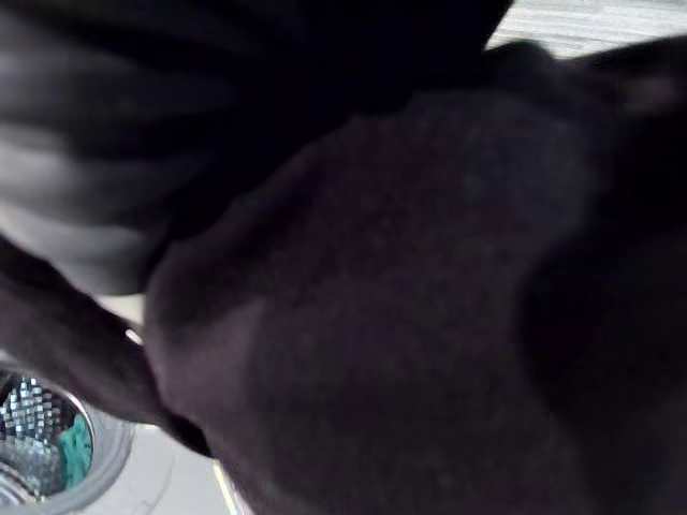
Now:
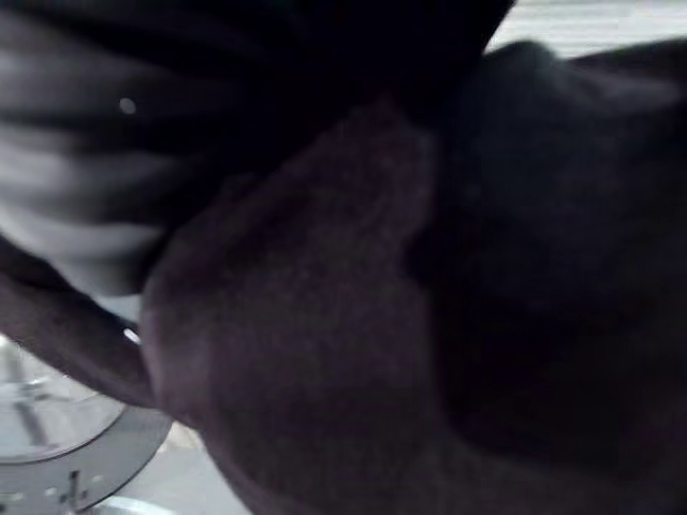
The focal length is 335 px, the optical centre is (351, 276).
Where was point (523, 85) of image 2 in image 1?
on the gripper
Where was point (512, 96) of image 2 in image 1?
on the gripper
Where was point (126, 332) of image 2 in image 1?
moved
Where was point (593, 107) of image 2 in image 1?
on the gripper
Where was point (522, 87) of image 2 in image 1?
on the gripper
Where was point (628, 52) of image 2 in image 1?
on the gripper
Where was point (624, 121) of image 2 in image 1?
on the gripper
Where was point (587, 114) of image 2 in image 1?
on the gripper
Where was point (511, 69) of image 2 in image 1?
on the gripper
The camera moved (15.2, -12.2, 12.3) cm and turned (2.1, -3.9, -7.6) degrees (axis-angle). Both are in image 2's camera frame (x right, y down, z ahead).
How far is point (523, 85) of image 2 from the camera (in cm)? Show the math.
Same point in image 1: it moves with the camera, so can't triangulate
Depth by eye ≈ 5.1 cm
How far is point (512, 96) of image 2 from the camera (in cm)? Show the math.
Same point in image 1: it moves with the camera, so can't triangulate
Depth by eye ≈ 5.3 cm
